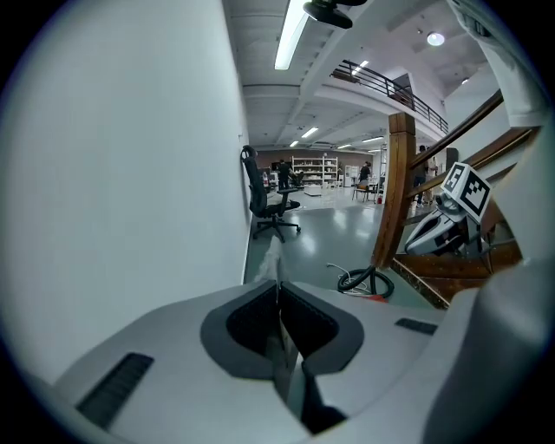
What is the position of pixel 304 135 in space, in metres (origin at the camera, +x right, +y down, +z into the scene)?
(0.979, -2.880, 3.999)

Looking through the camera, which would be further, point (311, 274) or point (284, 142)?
point (284, 142)

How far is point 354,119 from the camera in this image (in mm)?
2957

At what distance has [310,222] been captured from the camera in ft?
7.071

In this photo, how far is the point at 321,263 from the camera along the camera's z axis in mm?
1185

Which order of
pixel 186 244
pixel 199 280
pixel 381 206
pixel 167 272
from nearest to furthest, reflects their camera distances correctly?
pixel 167 272
pixel 186 244
pixel 199 280
pixel 381 206

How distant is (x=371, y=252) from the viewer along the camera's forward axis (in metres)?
1.240

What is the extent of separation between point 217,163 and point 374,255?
143.3 centimetres

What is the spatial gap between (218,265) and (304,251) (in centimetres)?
103.9

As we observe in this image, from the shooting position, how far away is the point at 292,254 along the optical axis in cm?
135.1

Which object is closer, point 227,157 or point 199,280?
point 199,280

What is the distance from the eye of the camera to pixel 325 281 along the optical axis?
3.171 feet

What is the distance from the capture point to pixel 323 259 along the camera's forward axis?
4.046 feet

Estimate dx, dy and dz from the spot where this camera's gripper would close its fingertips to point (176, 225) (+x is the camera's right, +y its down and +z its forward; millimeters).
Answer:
(-253, -37, 166)

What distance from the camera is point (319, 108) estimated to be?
2785 millimetres

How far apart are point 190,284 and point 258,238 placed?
143.8 cm

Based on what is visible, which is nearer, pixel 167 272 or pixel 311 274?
pixel 167 272

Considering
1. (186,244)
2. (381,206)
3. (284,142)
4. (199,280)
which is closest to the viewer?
(186,244)

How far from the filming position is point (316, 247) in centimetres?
144.6

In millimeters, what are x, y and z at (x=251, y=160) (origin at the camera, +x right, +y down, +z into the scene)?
(-262, -610, 1283)

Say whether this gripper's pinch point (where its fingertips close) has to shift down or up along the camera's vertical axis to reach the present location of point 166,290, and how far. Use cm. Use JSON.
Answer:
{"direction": "down", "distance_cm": 9.4}

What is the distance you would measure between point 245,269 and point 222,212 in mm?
617

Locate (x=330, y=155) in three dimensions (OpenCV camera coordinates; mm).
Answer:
(2066, -2421, 4469)

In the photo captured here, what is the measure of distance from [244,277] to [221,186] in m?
0.719

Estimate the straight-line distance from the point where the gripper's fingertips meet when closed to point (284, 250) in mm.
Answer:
1354

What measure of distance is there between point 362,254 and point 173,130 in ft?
5.461

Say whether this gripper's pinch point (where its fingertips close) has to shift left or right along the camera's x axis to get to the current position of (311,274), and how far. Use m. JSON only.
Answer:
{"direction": "right", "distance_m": 0.297}
